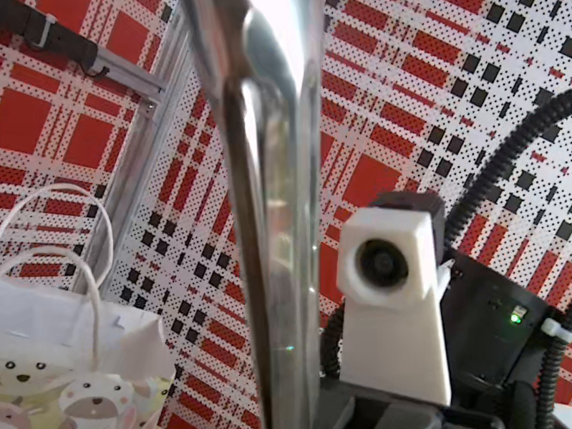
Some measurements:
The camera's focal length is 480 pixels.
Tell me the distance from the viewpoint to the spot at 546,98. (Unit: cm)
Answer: 66
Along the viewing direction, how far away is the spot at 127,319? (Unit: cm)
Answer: 46
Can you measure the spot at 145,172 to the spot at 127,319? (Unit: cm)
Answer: 43
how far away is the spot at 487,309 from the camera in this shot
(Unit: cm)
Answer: 24
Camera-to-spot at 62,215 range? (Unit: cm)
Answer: 79
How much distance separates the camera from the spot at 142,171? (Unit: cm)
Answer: 85
